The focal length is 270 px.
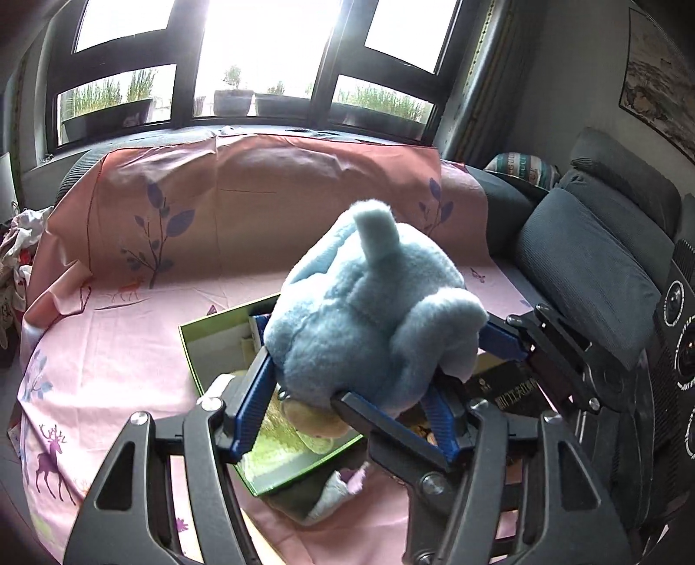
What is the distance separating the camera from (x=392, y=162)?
0.56 meters

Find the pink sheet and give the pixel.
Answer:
[109,347]

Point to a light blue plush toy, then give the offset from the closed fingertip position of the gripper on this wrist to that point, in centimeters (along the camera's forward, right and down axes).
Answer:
(360, 321), offset (-3.6, 0.5, -2.2)

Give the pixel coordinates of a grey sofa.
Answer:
(599,260)

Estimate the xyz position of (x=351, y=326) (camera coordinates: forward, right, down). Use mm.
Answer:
(94, 1, 15)

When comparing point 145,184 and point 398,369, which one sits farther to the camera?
point 145,184

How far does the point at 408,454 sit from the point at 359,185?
0.53 meters

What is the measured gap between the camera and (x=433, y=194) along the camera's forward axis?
1.937 ft

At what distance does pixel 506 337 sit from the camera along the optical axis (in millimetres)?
111

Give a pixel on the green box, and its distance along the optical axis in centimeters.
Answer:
(198, 347), 29.9 centimeters

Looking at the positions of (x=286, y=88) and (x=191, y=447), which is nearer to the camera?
(x=191, y=447)

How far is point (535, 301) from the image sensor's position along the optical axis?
0.67m

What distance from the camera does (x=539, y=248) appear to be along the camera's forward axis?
72.9 centimetres

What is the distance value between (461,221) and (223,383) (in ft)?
2.33

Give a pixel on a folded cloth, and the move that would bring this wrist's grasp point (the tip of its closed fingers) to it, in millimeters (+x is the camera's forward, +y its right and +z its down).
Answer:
(335, 495), offset (47, -11, 147)

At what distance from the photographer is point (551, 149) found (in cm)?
91.9

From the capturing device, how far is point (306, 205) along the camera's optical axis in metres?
0.50

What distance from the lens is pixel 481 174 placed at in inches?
31.58

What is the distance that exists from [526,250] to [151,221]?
104.0 cm

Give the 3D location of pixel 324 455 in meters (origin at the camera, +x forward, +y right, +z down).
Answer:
(0.245, -0.026, 0.184)

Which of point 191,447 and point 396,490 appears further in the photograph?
point 396,490

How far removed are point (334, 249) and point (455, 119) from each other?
1343 millimetres
